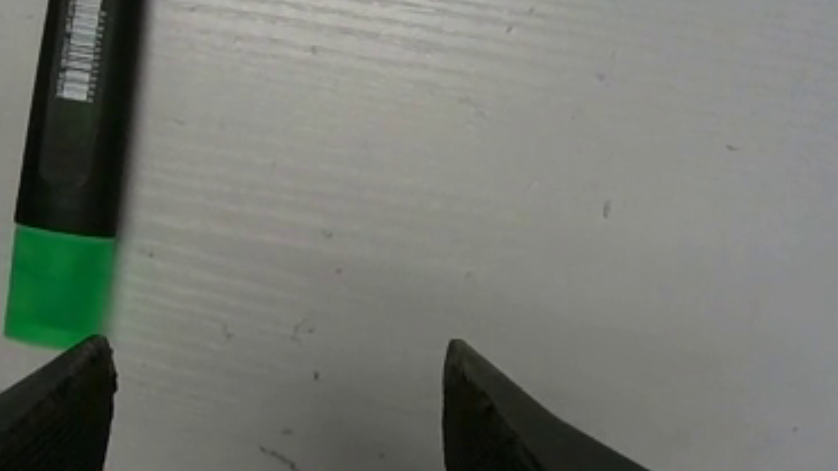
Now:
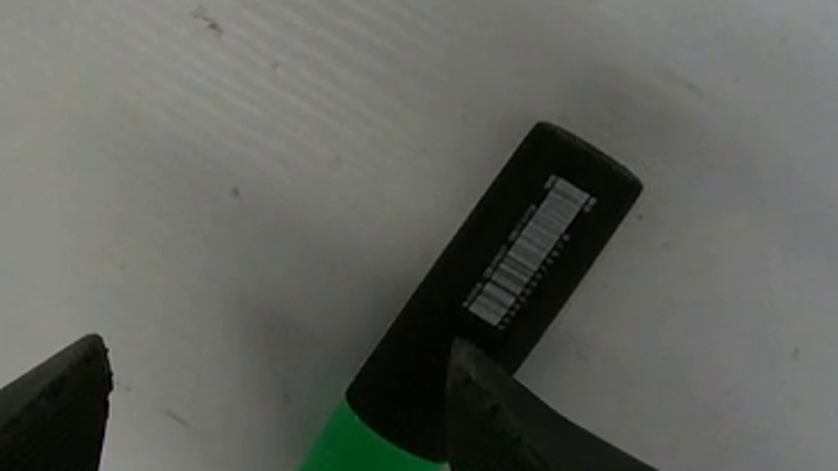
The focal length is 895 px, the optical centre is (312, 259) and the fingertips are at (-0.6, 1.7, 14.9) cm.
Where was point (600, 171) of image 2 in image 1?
out of view
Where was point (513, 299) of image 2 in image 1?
[88, 74]
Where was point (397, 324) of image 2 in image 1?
[26, 138]
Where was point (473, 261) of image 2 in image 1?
[52, 59]
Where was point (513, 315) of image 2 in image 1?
[93, 86]
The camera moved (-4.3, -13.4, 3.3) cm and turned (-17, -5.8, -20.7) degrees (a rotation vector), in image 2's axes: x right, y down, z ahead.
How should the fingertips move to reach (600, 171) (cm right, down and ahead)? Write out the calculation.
Same point in image 1: out of view, so can't triangulate
Estimated depth ≈ 16.5 cm
Right of the camera = (x − centre x) × depth ÷ focal length = (600 − 312) × 16.5 ÷ 895 = 5.3 cm
Down from the camera = (y − centre y) × depth ÷ focal length = (171 − 259) × 16.5 ÷ 895 = -1.6 cm
From the fingertips = (right, down, depth) − fingertips = (5.3, -1.6, 16.5) − (-0.6, 1.7, 14.9) = (5.9, -3.3, 1.6) cm
Between the fingers? no
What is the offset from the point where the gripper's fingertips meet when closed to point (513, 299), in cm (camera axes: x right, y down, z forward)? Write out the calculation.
Same point in image 1: (88, 74)
Lens distortion: small
Corrected for the turn = (88, 74) rotated by (17, 5.8, 20.7) degrees = (298, -281)
Shift in y = -281 − 299 = -580 px
Pixels from centre = -281 − 259 = -540 px
Depth = (focal length × move down − pixels from centre × move ahead) ÷ shift = (895 × (-13.4) − (-540) × 3.3) ÷ (-580) = (-11993 − (-1782)) ÷ (-580) = -10211 ÷ (-580) = 17.6 cm
Right of the camera = (x − centre x) × depth ÷ focal length = (513 − 312) × 17.6 ÷ 895 = 4.0 cm
Down from the camera = (y − centre y) × depth ÷ focal length = (299 − 259) × 17.6 ÷ 895 = 0.8 cm
From the fingertips = (right, down, depth) − fingertips = (4.0, 0.8, 17.6) − (-0.6, 1.7, 14.9) = (4.6, -0.9, 2.7) cm
Between the fingers? no
